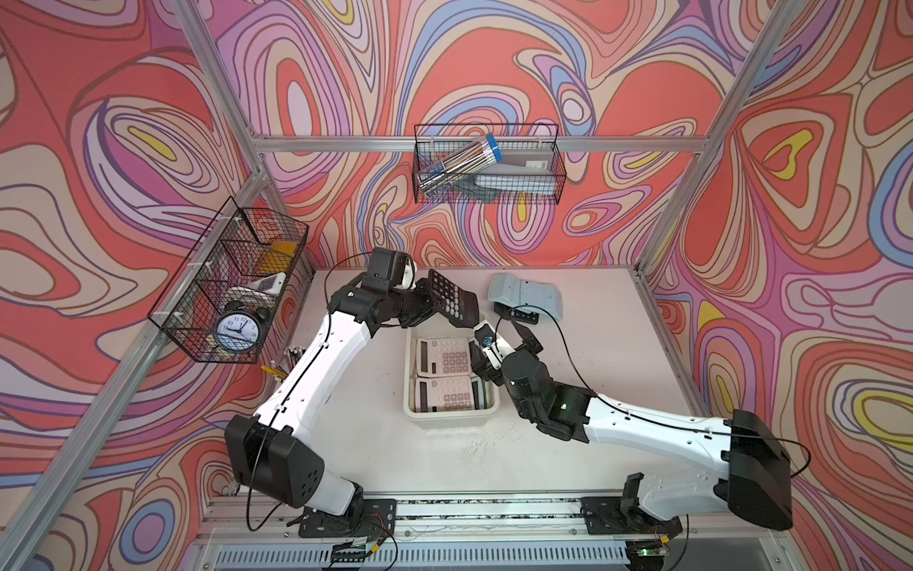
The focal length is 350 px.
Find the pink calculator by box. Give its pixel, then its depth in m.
(432, 394), 0.886 m
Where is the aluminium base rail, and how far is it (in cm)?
(432, 534), 73.5 cm
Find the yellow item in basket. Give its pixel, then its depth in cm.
(276, 259), 79.6 cm
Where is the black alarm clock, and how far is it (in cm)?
(239, 329), 68.7 cm
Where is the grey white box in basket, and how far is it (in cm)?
(518, 170), 89.9 cm
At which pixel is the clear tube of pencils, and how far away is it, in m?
(474, 158), 0.799 m
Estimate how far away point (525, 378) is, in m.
0.543
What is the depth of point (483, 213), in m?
1.109
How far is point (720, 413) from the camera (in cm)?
90.6
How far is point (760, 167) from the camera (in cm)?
77.2
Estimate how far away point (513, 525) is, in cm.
74.0
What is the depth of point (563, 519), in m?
0.760
